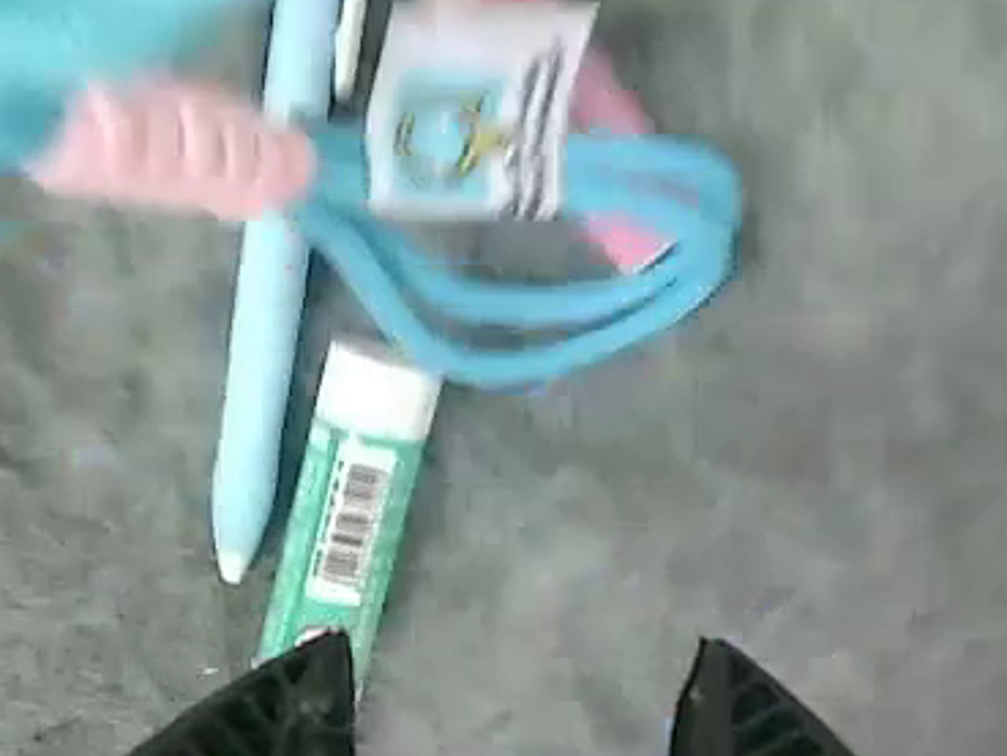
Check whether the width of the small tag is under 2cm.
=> no
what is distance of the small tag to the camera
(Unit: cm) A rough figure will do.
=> roughly 21cm
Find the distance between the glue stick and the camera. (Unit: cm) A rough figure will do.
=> roughly 23cm
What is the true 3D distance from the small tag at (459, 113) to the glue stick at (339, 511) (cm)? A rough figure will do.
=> roughly 7cm
